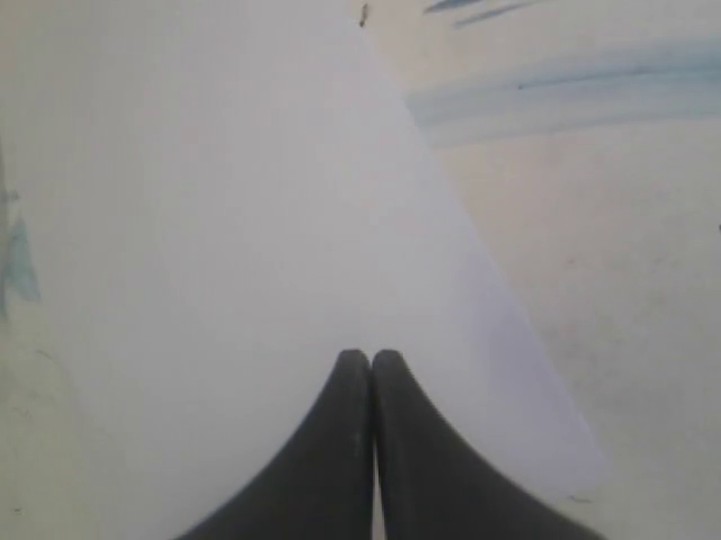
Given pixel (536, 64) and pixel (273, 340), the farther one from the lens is pixel (273, 340).
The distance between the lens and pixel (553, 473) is 5.1 in.
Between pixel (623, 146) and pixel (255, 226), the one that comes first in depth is pixel (623, 146).
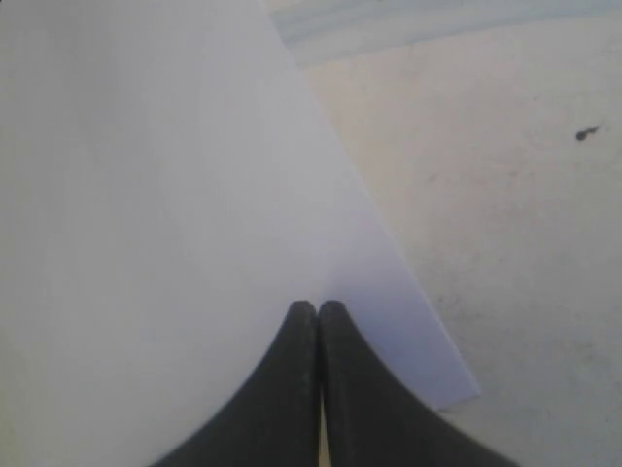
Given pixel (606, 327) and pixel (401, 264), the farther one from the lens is pixel (401, 264).
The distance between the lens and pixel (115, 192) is 6.7 in.
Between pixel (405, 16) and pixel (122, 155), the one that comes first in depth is pixel (405, 16).
